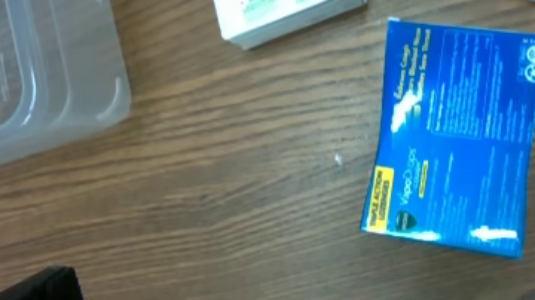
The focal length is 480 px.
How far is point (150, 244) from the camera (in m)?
0.307
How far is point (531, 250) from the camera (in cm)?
25.8
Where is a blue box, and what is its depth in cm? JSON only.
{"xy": [464, 73], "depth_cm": 24.0}
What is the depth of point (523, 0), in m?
0.264
